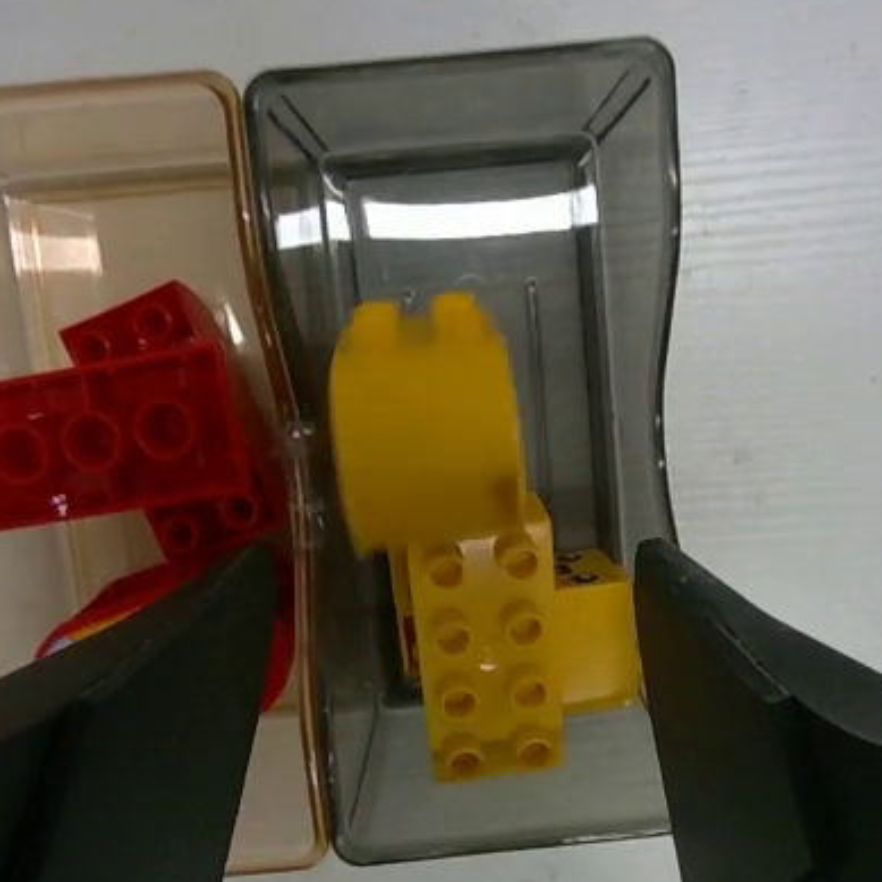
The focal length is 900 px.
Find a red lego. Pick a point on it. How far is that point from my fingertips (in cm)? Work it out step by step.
Where the fingertips would meet: pixel (453, 562), depth ≈ 14.9 cm
Red lego: pixel (80, 441), depth ≈ 18.8 cm
Forward = object depth − fingertip depth = 18.8 − 14.9 = 3.9 cm
Right of the fingertips ≈ -8.0 cm
Down from the fingertips ≈ -2.0 cm
Straight-line distance = √(forward² + right² + down²) = √(3.9² + (-8.0)² + (-2.0)²) = 9.1 cm
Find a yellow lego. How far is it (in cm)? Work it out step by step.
Pixel: (422, 388)
Opposite edges: (332, 431), (517, 408)
Apparent size = √((517 − 332)² + (431 − 408)²) = 186 px
True size ≈ 3.4 cm
Depth = focal length × true size ÷ apparent size = 900 × 3.4 ÷ 186 = 16.5 cm
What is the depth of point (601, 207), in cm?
22.7
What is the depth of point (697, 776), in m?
0.106
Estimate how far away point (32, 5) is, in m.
0.216
